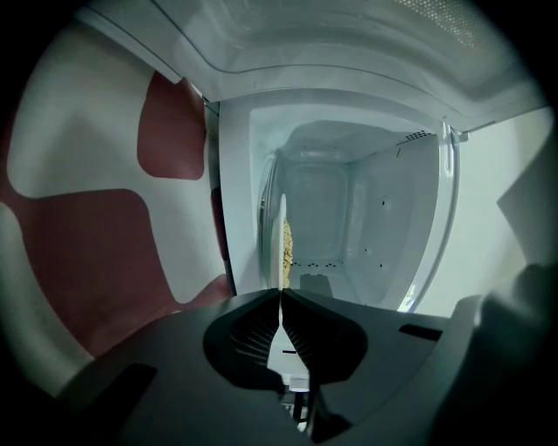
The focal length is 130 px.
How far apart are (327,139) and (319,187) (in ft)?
0.493

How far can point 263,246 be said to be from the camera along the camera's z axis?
0.136 meters

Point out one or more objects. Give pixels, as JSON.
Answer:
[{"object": "thin white plate", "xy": [278, 229]}]

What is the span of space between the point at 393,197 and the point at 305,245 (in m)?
0.257

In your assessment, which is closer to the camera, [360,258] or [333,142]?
[333,142]

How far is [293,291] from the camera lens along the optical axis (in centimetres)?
9.6

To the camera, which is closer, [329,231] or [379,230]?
[379,230]

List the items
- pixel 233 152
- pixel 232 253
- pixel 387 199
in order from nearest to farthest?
pixel 233 152 → pixel 232 253 → pixel 387 199

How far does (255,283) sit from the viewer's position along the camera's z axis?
0.440ft

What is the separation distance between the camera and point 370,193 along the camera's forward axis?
0.775ft

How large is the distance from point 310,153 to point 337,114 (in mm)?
197

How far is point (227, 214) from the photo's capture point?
116 millimetres

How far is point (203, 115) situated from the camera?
0.080 metres

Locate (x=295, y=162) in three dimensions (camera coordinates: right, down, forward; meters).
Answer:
(0.038, -0.147, 0.302)

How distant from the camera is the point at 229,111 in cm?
8.3

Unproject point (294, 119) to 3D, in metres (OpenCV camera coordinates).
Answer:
(0.013, -0.087, 0.094)

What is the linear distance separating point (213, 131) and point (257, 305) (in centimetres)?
14.4

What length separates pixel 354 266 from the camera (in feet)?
0.976
